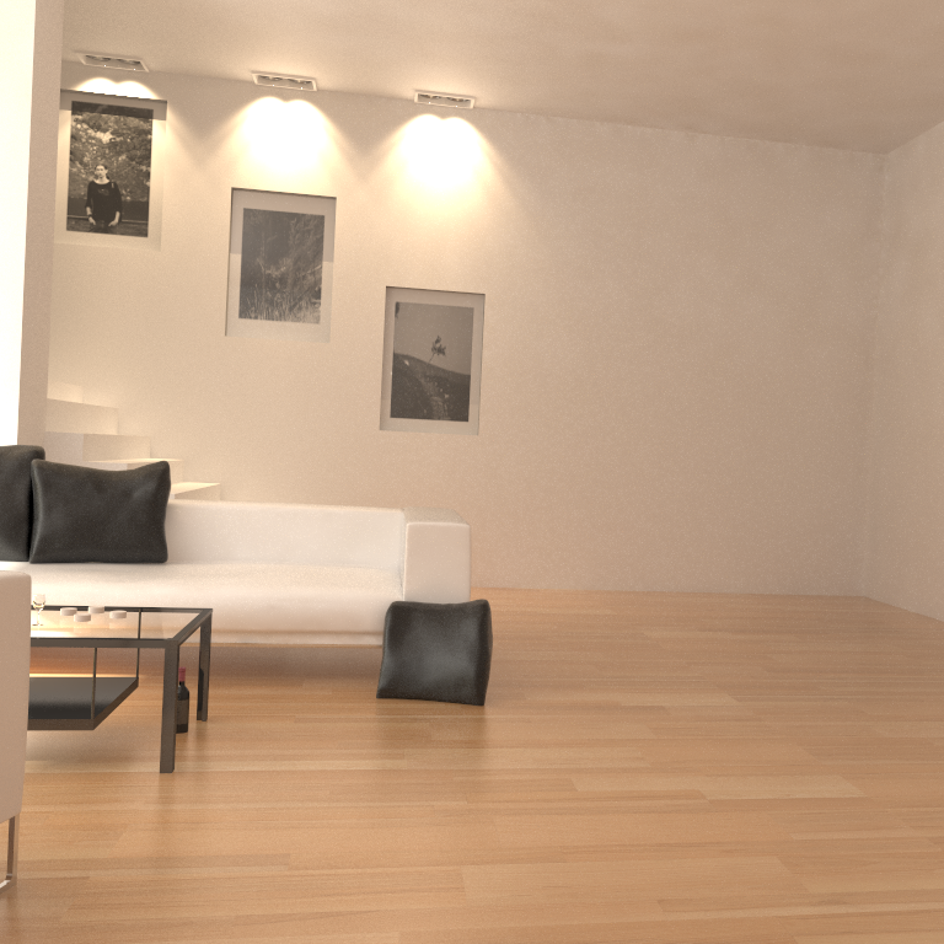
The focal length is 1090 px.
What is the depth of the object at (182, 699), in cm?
397.3
